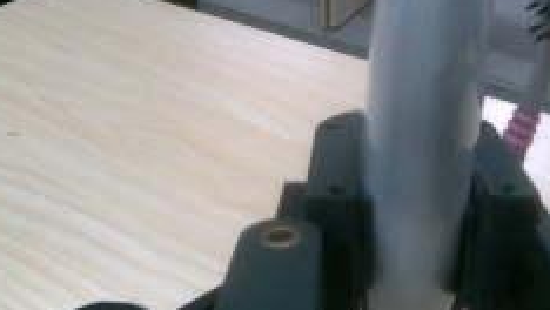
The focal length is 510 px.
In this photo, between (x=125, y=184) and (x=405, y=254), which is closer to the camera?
(x=405, y=254)

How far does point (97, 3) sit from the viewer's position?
0.517m

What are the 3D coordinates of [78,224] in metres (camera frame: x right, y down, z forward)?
(-0.104, 0.037, 0.299)

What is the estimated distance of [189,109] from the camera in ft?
1.227

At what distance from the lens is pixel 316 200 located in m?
0.077

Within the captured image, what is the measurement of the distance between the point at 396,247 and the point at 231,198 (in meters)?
0.230

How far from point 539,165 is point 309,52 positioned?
20.8 cm

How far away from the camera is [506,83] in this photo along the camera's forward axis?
153.3 centimetres

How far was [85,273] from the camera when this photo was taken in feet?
0.897

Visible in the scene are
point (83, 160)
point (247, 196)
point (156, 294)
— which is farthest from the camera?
point (83, 160)

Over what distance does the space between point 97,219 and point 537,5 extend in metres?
0.253

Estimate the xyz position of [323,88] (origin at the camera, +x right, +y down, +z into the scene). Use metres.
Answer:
(0.038, -0.051, 0.387)

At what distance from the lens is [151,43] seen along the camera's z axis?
45.0 centimetres

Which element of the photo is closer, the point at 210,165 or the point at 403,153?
the point at 403,153

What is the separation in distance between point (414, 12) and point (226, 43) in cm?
39.3

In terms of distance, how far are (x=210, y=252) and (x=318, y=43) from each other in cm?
153.7

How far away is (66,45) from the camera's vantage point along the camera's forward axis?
45.3cm

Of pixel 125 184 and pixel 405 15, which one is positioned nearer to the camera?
pixel 405 15

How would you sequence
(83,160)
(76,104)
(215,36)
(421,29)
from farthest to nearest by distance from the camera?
(215,36) → (76,104) → (83,160) → (421,29)

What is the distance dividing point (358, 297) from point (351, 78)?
32.7 cm

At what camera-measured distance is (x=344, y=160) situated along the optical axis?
0.086 metres

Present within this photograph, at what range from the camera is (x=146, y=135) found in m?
0.355

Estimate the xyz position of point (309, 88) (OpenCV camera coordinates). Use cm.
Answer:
(2.7, -5.1, 38.8)
